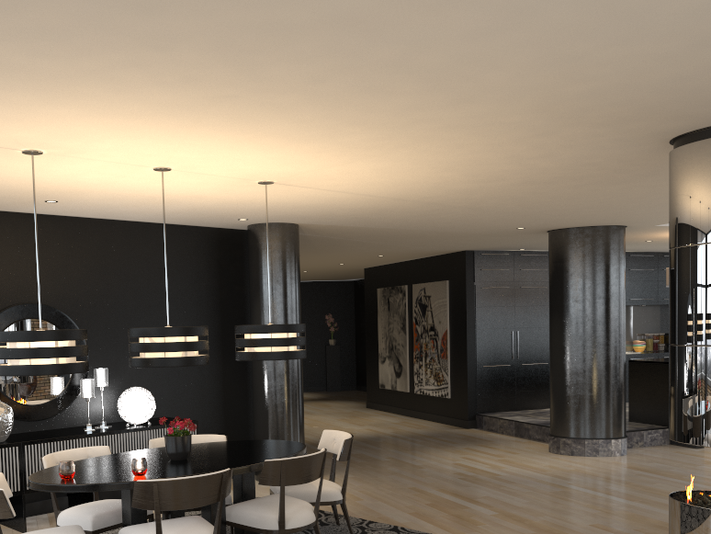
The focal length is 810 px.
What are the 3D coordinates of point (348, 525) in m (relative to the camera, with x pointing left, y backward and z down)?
(0.05, -6.05, 1.98)

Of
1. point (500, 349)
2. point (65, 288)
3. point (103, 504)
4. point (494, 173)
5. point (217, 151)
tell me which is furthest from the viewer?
point (500, 349)

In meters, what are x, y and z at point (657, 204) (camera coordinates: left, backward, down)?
(-2.90, -8.11, -0.58)

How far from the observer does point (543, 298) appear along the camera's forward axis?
1305cm

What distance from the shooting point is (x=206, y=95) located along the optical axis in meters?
3.85

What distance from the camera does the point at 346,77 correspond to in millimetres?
3671

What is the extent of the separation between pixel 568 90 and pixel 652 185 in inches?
128

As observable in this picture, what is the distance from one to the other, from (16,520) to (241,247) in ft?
12.4

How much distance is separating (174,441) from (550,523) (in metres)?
3.18

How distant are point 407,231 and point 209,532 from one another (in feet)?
18.2

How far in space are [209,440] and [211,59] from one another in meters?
3.76

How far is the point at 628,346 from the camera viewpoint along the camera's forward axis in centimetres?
1457

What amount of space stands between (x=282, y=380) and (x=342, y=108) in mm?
4730

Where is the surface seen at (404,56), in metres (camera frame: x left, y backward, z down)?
(-0.19, -3.42, -0.84)

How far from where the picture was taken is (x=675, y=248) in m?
5.07

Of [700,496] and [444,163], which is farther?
[444,163]

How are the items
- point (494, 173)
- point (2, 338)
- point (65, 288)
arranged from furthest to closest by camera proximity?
point (65, 288) → point (494, 173) → point (2, 338)

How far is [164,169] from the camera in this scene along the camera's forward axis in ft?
18.1

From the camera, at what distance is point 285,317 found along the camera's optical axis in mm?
8499

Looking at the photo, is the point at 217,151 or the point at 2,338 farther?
the point at 217,151

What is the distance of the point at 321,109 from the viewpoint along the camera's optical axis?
4.18 m

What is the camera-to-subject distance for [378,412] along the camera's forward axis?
49.1ft

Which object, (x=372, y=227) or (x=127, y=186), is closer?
(x=127, y=186)
